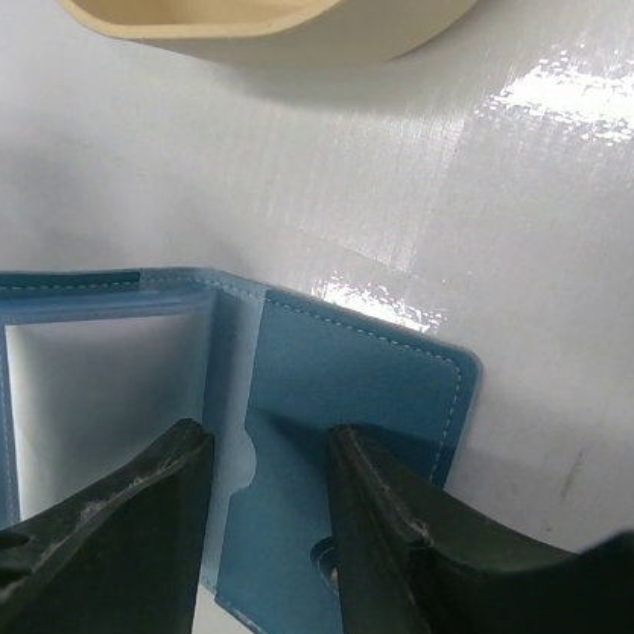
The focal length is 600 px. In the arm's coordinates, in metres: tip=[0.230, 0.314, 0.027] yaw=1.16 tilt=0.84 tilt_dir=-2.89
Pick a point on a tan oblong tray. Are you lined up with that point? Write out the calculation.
Tan oblong tray: at (294, 34)
Going straight down, the gripper lands at: (303, 424)
Error right in the image: about 0.021 m
Error up in the image: about 0.084 m
Image right, in the arm's axes = (cos(yaw), sin(yaw)) = (cos(1.16), sin(1.16)) = (0.399, 0.917)
Image up, in the arm's axes = (-sin(yaw), cos(yaw)) = (-0.917, 0.399)
Move = error right * image right + error up * image up = 0.021 * (0.399, 0.917) + 0.084 * (-0.917, 0.399) = (-0.069, 0.053) m
Target = tip + move = (0.230, 0.314) + (-0.069, 0.053) = (0.161, 0.367) m
Distance to move = sqrt((-0.069)^2 + 0.053^2) = 0.087 m
Lined up (within 0.02 m)? 0.087 >= 0.02, so no
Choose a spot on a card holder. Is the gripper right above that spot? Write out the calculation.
Card holder: at (298, 365)
Going straight down, the gripper lands at: (303, 424)
Error right in the image: about -0.003 m
Error up in the image: about 0.016 m
Image right, in the arm's axes = (cos(yaw), sin(yaw)) = (cos(1.16), sin(1.16)) = (0.399, 0.917)
Image up, in the arm's axes = (-sin(yaw), cos(yaw)) = (-0.917, 0.399)
Move = error right * image right + error up * image up = -0.003 * (0.399, 0.917) + 0.016 * (-0.917, 0.399) = (-0.016, 0.004) m
Target = tip + move = (0.230, 0.314) + (-0.016, 0.004) = (0.214, 0.318) m
Distance to move = sqrt((-0.016)^2 + 0.004^2) = 0.016 m
Lined up (within 0.02 m)? 0.016 < 0.02, so yes
